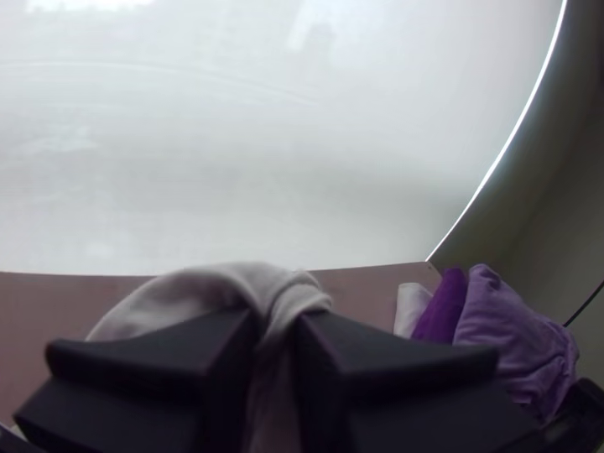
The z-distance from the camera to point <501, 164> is 739 millimeters.
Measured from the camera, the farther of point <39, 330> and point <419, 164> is point <419, 164>.
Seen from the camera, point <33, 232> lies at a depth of 333 millimeters.
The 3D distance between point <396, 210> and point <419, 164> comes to 126 millimeters.
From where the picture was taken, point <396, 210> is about 663 millimeters away.
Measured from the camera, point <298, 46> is 344 millimeters away.
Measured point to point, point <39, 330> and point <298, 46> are 460 millimeters apart.
